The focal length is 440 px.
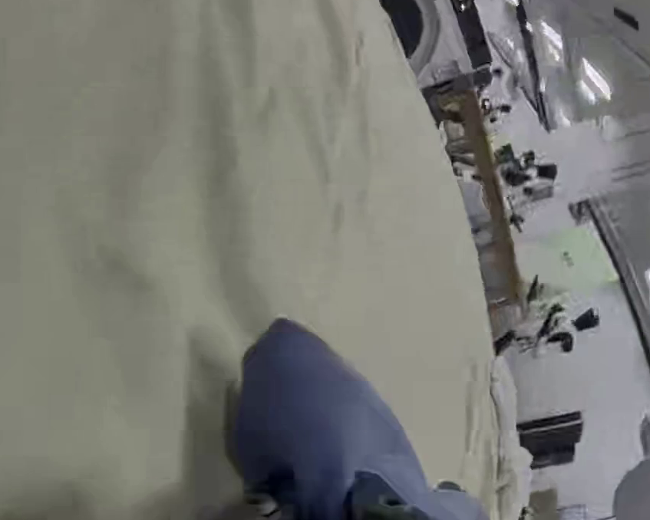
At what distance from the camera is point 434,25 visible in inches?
54.99

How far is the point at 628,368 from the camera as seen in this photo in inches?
276.42

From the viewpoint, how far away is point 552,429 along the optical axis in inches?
202.29

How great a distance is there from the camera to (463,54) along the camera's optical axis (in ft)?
4.810

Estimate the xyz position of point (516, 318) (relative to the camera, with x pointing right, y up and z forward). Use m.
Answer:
(2.059, -0.612, 4.380)

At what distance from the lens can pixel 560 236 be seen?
546.6 cm

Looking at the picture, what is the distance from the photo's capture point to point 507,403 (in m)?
0.771

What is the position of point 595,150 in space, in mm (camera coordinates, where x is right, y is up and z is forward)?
(4412, 1836, 6161)

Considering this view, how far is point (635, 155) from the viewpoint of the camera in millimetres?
6039

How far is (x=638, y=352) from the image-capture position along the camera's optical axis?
731.7 centimetres

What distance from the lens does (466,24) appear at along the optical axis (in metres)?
1.373

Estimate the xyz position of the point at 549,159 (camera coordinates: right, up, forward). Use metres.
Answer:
(3.649, 1.664, 6.436)

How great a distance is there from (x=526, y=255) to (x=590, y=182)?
96.45 inches
